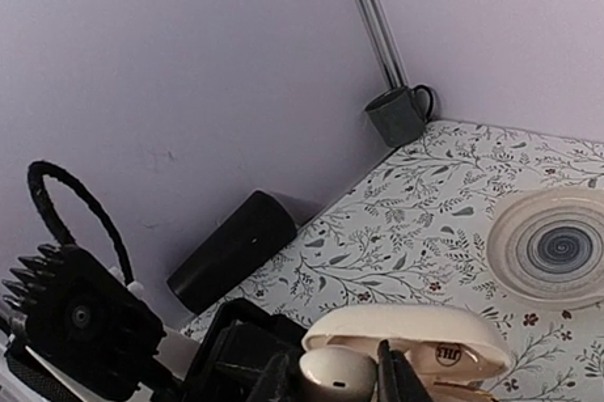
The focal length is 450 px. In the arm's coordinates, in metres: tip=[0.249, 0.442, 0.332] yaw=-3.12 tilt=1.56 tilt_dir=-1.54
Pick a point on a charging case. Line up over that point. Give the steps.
Charging case: at (455, 350)
Spot straight below the gripper: (336, 370)
Offset right in the picture ≈ 0.027 m
Offset up in the picture ≈ 0.002 m
Picture right, in the arm's axes = (cos(yaw), sin(yaw)) = (cos(-3.12), sin(-3.12)) = (-1.000, -0.022)
Picture up, in the arm's axes = (-sin(yaw), cos(yaw)) = (0.022, -1.000)
Move = offset right × picture right + offset up × picture up = 0.027 × (-1.000, -0.022) + 0.002 × (0.022, -1.000) = (-0.027, -0.003) m
New position = tip + move = (0.249, 0.442) + (-0.027, -0.003) = (0.222, 0.439) m
Distance to move = √((-0.027)² + (-0.003)²) = 0.027 m
Lined up before the move (within 0.02 m)? 0.027 ≥ 0.02, so no
